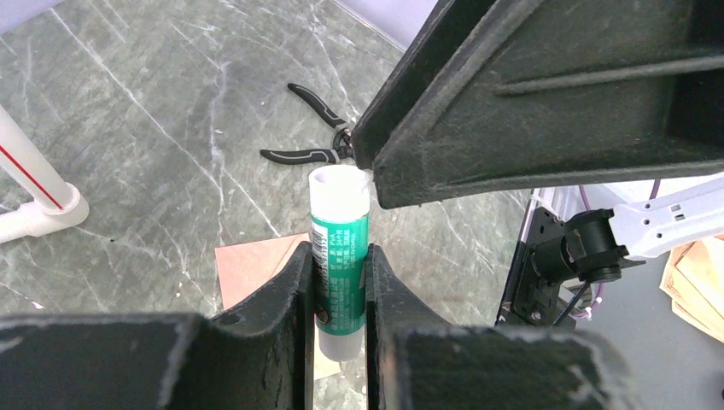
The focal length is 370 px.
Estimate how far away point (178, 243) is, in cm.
40.3
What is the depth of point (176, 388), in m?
0.032
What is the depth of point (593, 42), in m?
0.078
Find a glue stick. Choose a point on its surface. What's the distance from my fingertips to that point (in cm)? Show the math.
Where the fingertips would meet: at (345, 250), depth ≈ 14.9 cm
Glue stick: at (338, 181), depth ≈ 11.3 cm
Forward = object depth − fingertip depth = 11.3 − 14.9 = -3.6 cm
Right of the fingertips ≈ -0.1 cm
Down from the fingertips ≈ -2.5 cm
Straight-line distance = √(forward² + right² + down²) = √((-3.6)² + (-0.1)² + (-2.5)²) = 4.4 cm
